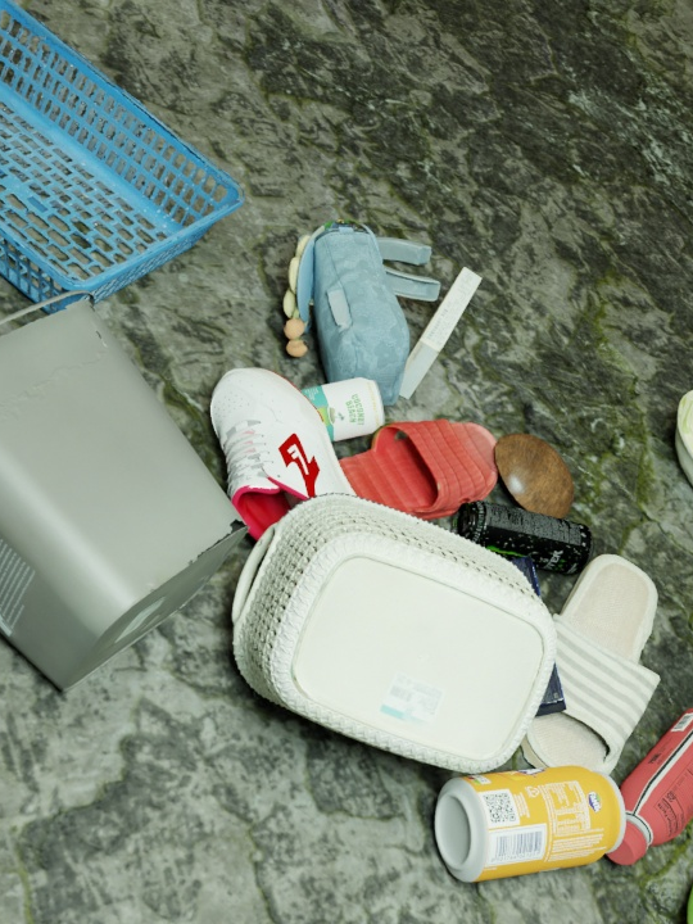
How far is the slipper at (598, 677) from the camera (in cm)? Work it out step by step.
Opposite edges: (626, 559), (573, 765)
Physical size across the view ≈ 19.8 cm
Size in the image = √((626 - 573)² + (765 - 559)²) = 213 px
Focal length ≈ 1180 px
Depth = focal length × physical size / size in the image = 1180 × 19.8 / 213 = 109.7 cm
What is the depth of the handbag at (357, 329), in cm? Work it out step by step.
Opposite edges: (325, 226), (390, 404)
Physical size across the view ≈ 19.3 cm
Size in the image = √((390 - 325)² + (404 - 226)²) = 189 px
Depth = focal length × physical size / size in the image = 1180 × 19.3 / 189 = 120.5 cm
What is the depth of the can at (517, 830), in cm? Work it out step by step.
Opposite edges: (434, 833), (624, 808)
Physical size across the view ≈ 15.4 cm
Size in the image = √((624 - 434)² + (833 - 808)²) = 192 px
Depth = focal length × physical size / size in the image = 1180 × 15.4 / 192 = 94.6 cm
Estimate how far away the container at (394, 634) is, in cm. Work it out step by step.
Opposite edges: (242, 569), (546, 690)
Physical size across the view ≈ 25.4 cm
Size in the image = √((546 - 242)² + (690 - 569)²) = 327 px
Depth = focal length × physical size / size in the image = 1180 × 25.4 / 327 = 91.7 cm
